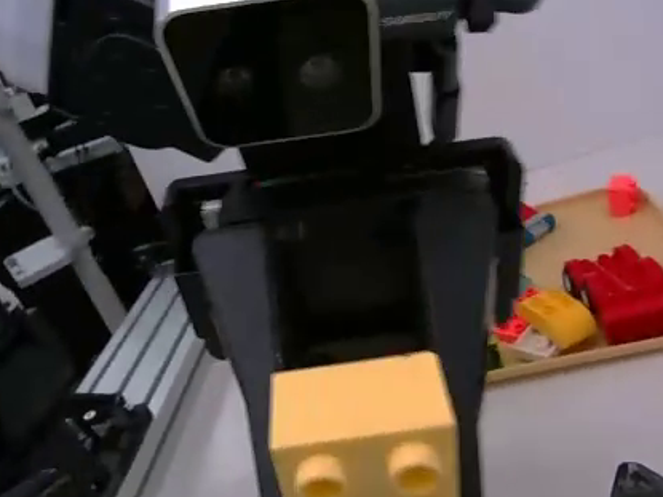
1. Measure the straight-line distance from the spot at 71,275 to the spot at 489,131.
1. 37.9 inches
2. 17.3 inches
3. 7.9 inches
1
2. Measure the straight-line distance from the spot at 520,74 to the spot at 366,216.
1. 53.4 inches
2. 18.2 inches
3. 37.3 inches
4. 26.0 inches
4
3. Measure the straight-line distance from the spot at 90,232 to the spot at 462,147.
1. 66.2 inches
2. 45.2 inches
2
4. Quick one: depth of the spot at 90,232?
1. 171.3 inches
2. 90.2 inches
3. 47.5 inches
3
